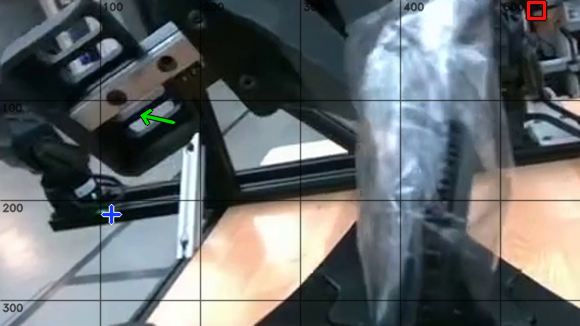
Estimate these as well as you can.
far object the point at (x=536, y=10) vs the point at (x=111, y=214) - the point at (x=536, y=10)
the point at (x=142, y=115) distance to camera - 172 millimetres
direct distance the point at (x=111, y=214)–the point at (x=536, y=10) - 1908 millimetres
